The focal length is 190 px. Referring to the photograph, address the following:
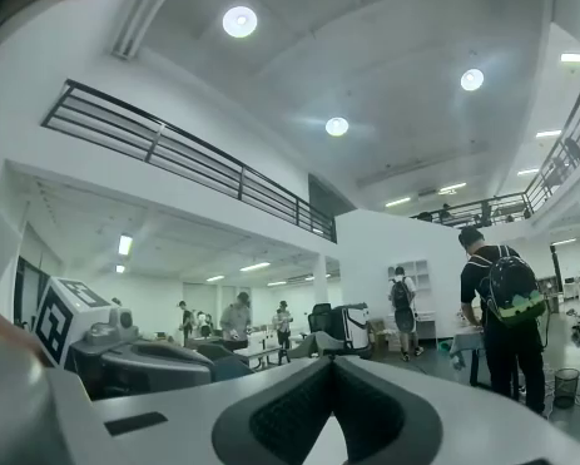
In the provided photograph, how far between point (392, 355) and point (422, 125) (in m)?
7.108

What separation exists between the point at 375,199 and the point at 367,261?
220.87 inches

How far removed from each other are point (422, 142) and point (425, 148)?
36.6 cm

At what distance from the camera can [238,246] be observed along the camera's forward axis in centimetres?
488.8

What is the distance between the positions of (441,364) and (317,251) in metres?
3.881

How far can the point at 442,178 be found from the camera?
23.600 feet

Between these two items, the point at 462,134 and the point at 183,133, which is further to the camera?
the point at 462,134

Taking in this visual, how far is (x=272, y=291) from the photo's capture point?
875.4cm

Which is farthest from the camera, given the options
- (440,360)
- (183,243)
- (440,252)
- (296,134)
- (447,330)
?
(296,134)

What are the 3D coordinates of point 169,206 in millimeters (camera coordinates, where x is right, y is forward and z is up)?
(-1922, 2927, 456)

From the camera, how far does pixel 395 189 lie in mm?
8441

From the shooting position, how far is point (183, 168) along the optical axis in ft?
11.045

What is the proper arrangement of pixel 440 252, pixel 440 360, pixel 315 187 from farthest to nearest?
pixel 315 187
pixel 440 252
pixel 440 360

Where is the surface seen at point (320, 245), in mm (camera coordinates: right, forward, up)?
(822, 5207, -340)

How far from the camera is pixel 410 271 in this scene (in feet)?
13.237

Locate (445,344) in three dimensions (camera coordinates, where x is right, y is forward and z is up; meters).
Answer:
(3.254, 2.739, -2.327)

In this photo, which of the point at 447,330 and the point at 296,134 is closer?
the point at 447,330

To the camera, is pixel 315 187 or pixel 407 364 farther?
pixel 315 187

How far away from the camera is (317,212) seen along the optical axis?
6.031m

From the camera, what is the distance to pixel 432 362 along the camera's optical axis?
2235 mm

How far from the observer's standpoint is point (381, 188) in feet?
27.877

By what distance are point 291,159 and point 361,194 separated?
171.12 inches

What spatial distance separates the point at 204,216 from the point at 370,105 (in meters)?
5.301
